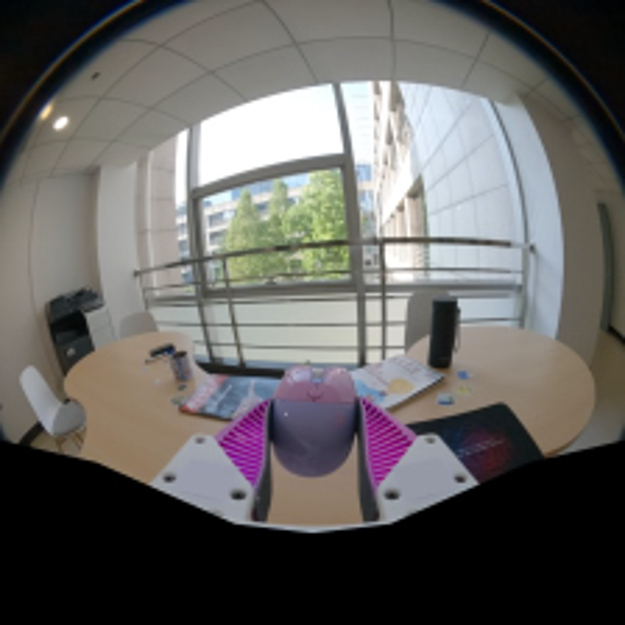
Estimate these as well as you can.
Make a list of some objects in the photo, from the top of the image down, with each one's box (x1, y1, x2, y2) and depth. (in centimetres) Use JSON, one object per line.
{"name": "white chair", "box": [405, 290, 449, 352], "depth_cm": 133.9}
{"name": "black cylindrical speaker", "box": [427, 296, 460, 368], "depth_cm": 61.9}
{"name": "white chair", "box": [120, 312, 159, 338], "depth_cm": 156.8}
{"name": "magazine", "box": [352, 354, 444, 410], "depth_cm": 61.8}
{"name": "open booklet", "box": [179, 357, 444, 419], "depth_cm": 61.2}
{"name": "magazine", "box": [179, 374, 279, 419], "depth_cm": 63.3}

